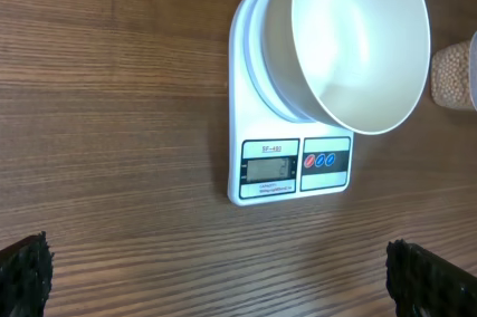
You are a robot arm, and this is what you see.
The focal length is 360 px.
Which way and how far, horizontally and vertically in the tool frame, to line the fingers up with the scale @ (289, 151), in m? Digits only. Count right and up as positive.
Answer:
(+0.061, -0.101)
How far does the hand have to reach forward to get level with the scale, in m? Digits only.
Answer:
0.236
